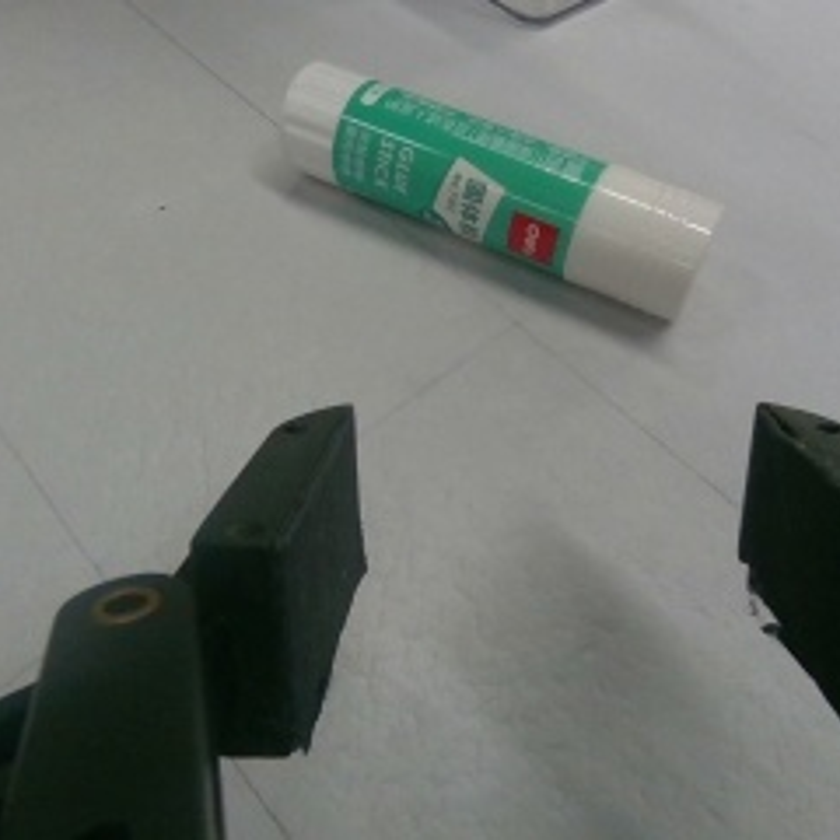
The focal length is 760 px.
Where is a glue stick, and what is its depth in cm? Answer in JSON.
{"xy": [565, 211], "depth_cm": 15.2}
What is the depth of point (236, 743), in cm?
7.0
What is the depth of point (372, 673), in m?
0.122
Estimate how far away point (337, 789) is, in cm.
11.3
